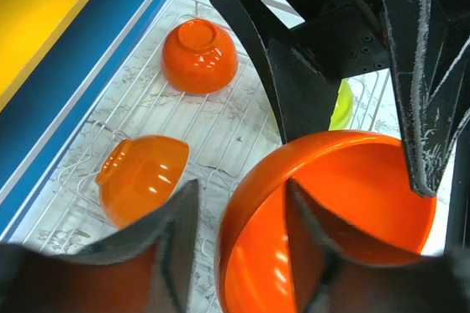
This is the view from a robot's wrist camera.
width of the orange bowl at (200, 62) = 9.9 cm
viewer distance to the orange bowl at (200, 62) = 42.7 cm
